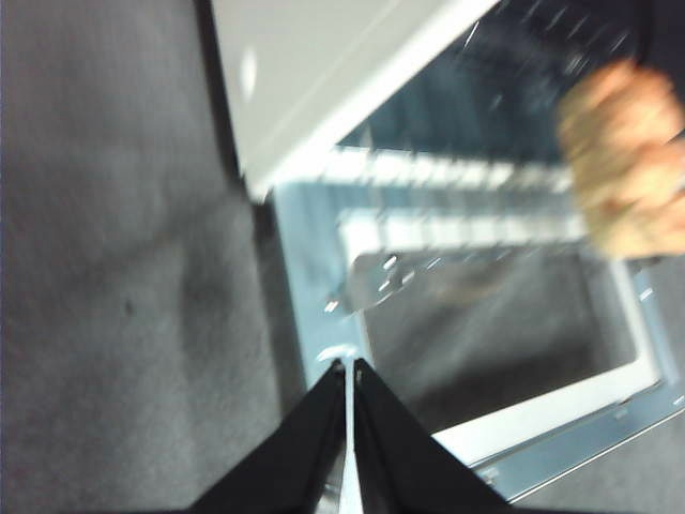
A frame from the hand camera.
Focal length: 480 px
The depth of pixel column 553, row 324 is 35.5cm.
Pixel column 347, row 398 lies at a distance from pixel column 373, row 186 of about 16.8cm.
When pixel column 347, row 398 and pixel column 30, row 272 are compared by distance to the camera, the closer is pixel column 347, row 398.
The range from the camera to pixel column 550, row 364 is 34.0cm.
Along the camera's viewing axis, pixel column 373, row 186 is 25.5cm out.
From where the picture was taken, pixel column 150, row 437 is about 19.6cm away.
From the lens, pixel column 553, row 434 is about 26.5cm away.
